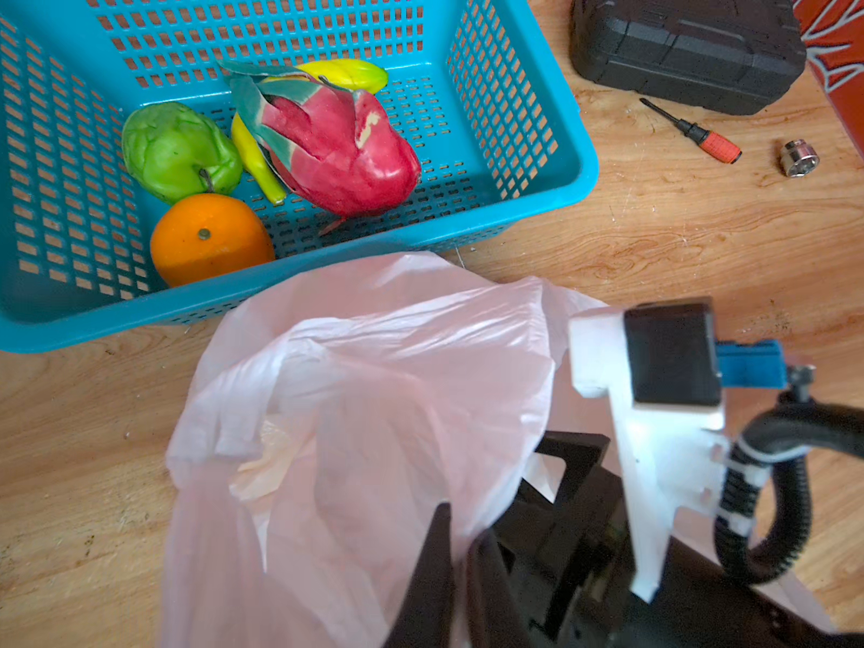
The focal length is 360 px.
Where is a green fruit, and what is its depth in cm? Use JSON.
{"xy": [180, 154], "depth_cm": 24.4}
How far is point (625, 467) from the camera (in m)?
0.122
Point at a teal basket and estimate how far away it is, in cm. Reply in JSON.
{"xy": [46, 69], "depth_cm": 24.1}
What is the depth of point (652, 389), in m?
0.116
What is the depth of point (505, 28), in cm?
29.3
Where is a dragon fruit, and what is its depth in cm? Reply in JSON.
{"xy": [346, 163], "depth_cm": 24.8}
